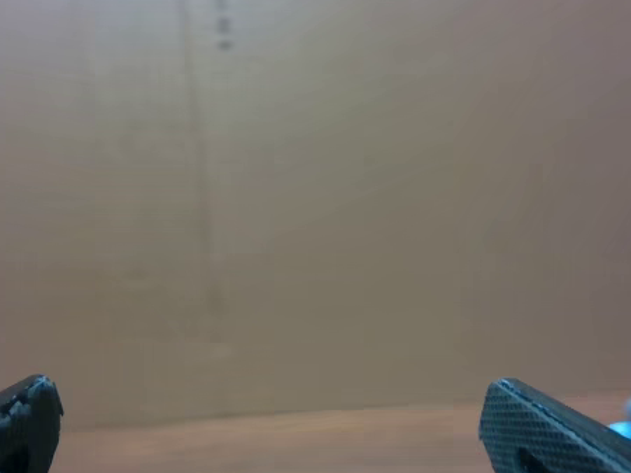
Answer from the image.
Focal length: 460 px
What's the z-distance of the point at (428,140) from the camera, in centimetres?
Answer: 60.3 centimetres
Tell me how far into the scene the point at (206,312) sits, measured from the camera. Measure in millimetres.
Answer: 621 millimetres
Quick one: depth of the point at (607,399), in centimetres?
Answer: 63.7 centimetres
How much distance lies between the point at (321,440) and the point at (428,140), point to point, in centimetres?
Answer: 40.8 centimetres
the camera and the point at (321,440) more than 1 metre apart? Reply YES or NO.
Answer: NO
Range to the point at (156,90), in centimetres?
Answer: 56.9 centimetres
